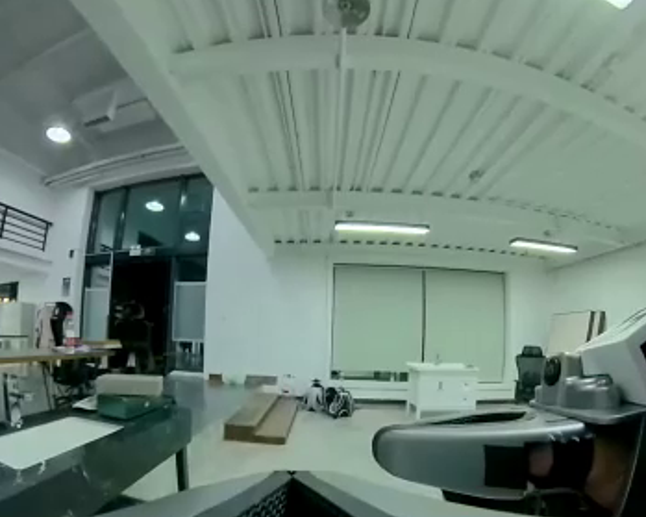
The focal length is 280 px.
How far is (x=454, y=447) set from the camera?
11.1 centimetres

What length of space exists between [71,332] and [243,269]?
3.95 meters

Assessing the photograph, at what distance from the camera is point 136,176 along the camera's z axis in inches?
222.89

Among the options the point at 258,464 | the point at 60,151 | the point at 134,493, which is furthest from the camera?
the point at 60,151

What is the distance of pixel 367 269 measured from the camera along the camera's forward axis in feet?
17.29

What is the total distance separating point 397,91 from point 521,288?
5.00 m

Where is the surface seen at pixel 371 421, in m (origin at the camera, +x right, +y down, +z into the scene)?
(0.760, 2.300, 3.552)

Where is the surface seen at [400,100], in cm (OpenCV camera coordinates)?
(60.1, -121.8, 211.4)

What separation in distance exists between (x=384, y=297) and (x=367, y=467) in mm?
3388

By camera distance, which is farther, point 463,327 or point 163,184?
point 163,184

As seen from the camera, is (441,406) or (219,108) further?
(441,406)

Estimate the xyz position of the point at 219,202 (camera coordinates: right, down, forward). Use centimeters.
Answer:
(-200.5, -116.0, 539.2)

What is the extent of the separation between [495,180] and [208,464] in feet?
13.42

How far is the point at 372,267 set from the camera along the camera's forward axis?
528.4 centimetres

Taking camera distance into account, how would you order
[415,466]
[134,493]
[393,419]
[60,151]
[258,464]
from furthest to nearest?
[60,151] → [393,419] → [258,464] → [134,493] → [415,466]

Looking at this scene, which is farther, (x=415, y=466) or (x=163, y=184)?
(x=163, y=184)

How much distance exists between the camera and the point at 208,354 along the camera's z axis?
15.172ft

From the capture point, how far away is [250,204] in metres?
3.31

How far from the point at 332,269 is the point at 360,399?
2469mm

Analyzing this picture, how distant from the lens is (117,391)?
770 mm

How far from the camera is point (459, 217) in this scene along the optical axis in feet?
11.68

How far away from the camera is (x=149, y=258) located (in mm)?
5394

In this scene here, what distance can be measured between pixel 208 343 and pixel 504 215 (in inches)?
200.42
